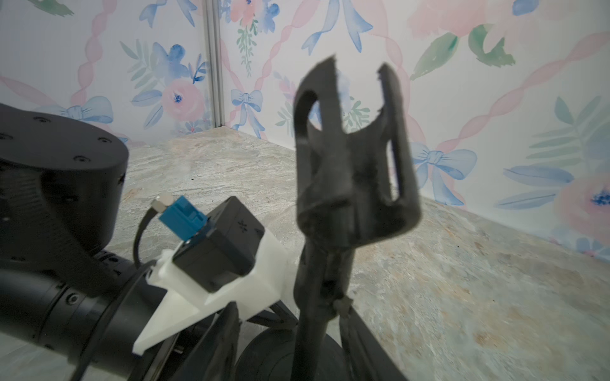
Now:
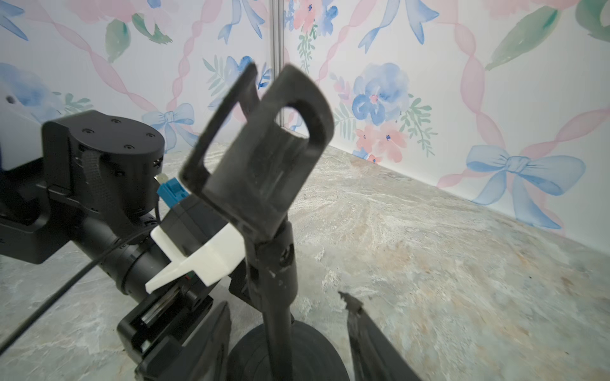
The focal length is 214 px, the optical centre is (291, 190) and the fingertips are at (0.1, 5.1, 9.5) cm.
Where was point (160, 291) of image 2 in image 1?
[156, 347]
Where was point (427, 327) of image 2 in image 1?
[405, 307]
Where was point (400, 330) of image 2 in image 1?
[386, 316]
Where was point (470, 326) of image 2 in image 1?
[433, 297]
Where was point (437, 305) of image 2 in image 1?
[406, 285]
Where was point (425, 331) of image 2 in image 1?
[405, 311]
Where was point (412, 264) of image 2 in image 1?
[379, 253]
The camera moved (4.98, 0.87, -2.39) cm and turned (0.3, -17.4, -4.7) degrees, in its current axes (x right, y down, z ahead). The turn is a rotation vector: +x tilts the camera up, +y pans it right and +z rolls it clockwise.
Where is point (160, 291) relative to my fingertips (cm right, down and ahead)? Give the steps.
Match in image 1: (156, 347)
Lens distortion: small
With the camera's turn undone = (156, 347) rotated by (-0.3, 17.4, 4.7) degrees = (224, 320)
Parallax in x = 224 - 160 = 64 px
Pixels from centre = 224 - 291 = -67 px
Depth = (focal length × move right - pixels from centre × move ahead) / parallax = (214 × 4.98 - (-67) × (-2.39)) / 64 = (1065.72 - 160.13) / 64 = 905.59 / 64 = 14.1 cm
Right of the camera ≈ -8.6 cm
Down from the camera ≈ 6.2 cm
Offset = (right, down, depth) - fingertips = (-8.6, 6.2, 14.1) - (0.1, 5.1, 9.5) = (-8.7, 1.1, 4.6) cm
Between the fingers? no
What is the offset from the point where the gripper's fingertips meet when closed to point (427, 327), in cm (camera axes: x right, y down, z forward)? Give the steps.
Match in image 1: (405, 307)
Lens distortion: small
With the camera's turn undone = (405, 307) rotated by (-0.3, 17.4, 4.7) degrees = (495, 352)
Parallax in x = 495 - 427 = 68 px
Pixels from centre = 495 - 291 = 204 px
Depth = (focal length × move right - pixels from centre × move ahead) / parallax = (214 × 4.98 - 204 × (-2.39)) / 68 = (1065.72 - (-487.56)) / 68 = 1553.28 / 68 = 22.8 cm
Right of the camera ≈ 14.6 cm
Down from the camera ≈ 13.6 cm
Offset = (right, down, depth) - fingertips = (14.6, 13.6, 22.8) - (0.1, 5.1, 9.5) = (14.5, 8.5, 13.3) cm
Between the fingers? no
